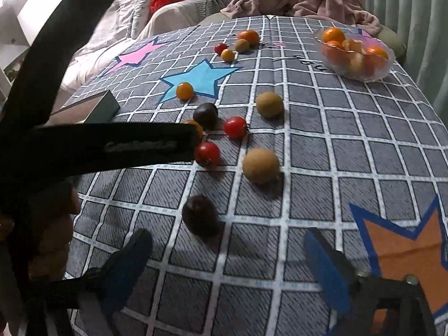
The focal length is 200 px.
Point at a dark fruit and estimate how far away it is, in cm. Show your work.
Pixel: (201, 219)
Edge pixels: (196, 195), (203, 238)
Apparent span = √((203 − 196)² + (238 − 195)²) = 44 px
True span ≈ 3.0 cm
Distance from the camera = focal length × true span ÷ apparent span = 200 × 3.0 ÷ 44 = 13.6 cm
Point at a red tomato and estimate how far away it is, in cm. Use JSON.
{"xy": [207, 153], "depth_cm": 15.6}
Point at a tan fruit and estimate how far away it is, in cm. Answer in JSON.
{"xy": [261, 165], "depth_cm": 13.7}
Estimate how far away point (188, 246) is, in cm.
13.2
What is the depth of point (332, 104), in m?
0.190
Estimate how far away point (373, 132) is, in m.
0.159
